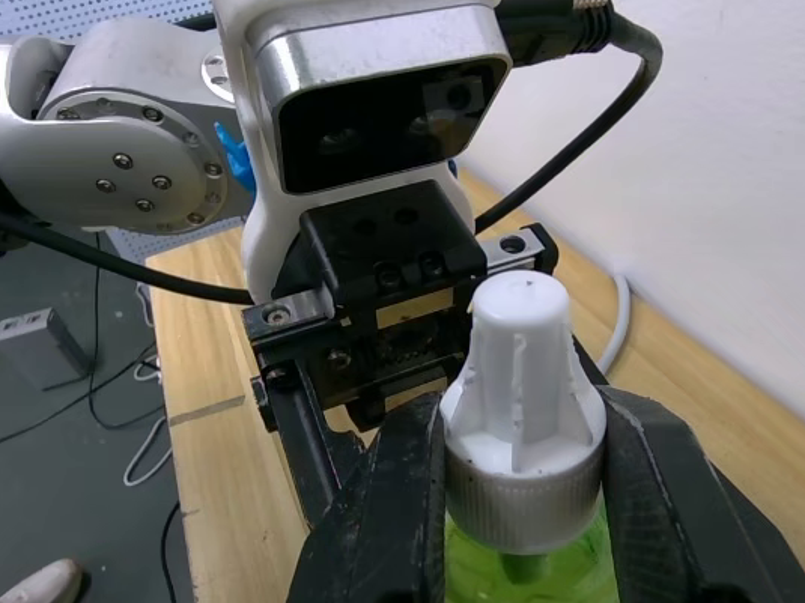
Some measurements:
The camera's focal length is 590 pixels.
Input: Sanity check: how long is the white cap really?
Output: 4.5 centimeters
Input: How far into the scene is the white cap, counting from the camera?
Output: 8.4 centimeters
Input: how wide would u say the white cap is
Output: 2.4 centimeters
